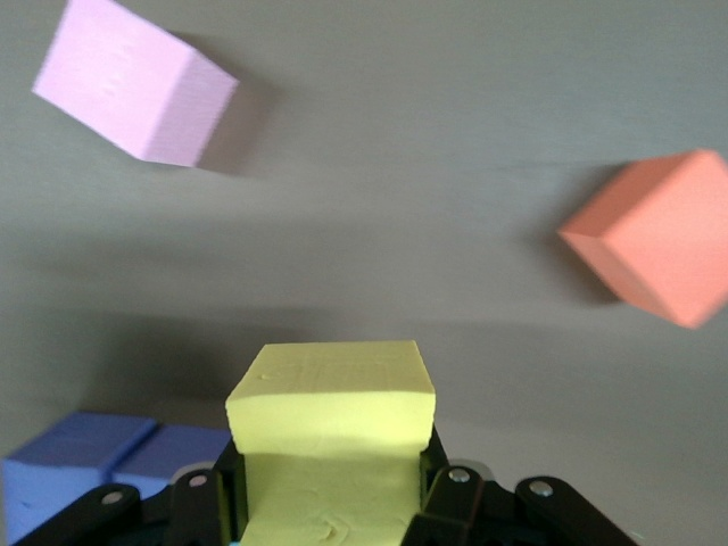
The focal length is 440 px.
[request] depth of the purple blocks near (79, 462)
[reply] I'd say 0.232 m.
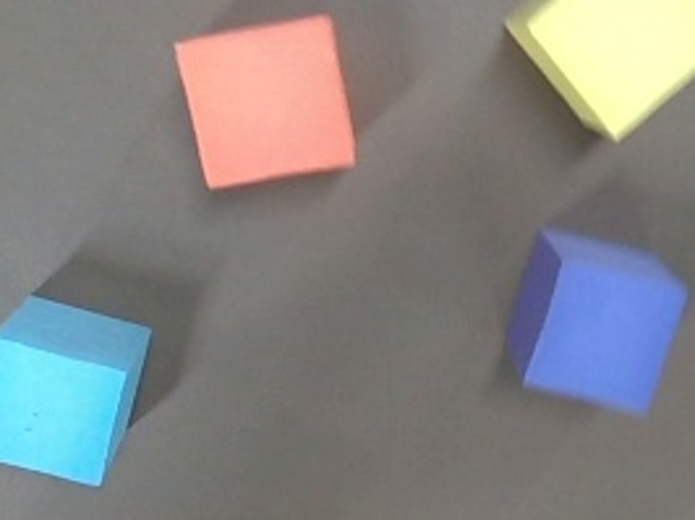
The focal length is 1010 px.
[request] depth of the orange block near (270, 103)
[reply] I'd say 0.418 m.
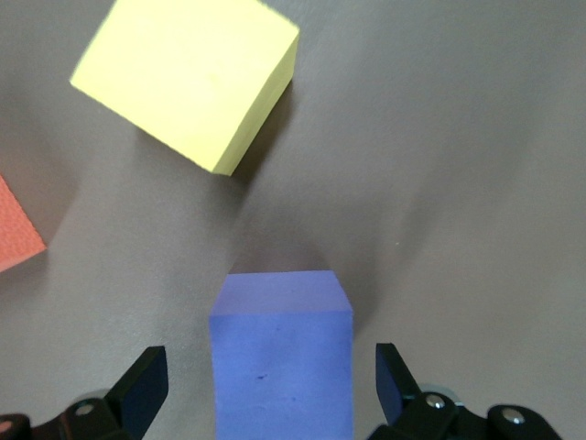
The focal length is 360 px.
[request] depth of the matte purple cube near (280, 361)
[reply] I'd say 0.143 m.
